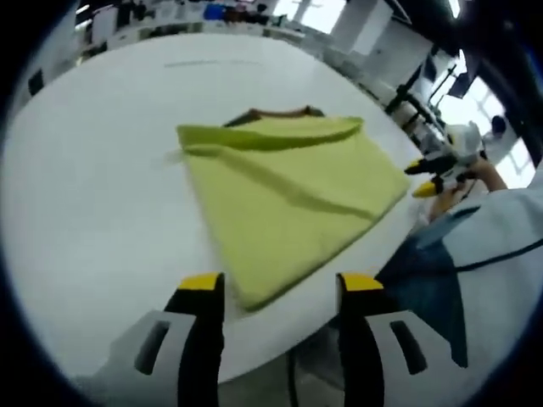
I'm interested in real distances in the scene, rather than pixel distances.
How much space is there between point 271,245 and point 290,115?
22.9cm

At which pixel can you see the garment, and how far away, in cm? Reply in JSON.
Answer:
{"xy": [293, 199], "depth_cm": 18.9}

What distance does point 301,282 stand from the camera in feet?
0.495

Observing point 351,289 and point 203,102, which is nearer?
point 351,289

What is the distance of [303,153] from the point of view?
237mm

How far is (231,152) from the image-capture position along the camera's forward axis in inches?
7.34

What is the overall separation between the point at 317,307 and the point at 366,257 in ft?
0.288

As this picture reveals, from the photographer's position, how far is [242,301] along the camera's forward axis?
12.6 cm

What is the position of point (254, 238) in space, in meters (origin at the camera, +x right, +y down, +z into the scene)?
(-0.021, 0.034, 0.153)

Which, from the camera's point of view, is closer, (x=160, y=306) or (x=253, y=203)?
(x=160, y=306)

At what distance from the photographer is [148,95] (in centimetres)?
21.8

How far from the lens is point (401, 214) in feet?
0.836

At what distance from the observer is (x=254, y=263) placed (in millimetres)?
141

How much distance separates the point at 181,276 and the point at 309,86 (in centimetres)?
49.9

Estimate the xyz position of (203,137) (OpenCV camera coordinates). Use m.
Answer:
(-0.082, -0.067, 0.178)

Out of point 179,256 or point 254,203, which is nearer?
point 179,256

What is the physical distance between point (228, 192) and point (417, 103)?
0.782 m

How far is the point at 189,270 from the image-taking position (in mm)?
126
